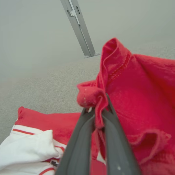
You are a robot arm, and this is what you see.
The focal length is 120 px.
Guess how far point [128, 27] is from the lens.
60 cm

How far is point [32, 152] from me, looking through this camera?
16 cm

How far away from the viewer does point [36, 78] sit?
42 cm

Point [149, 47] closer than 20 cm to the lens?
no

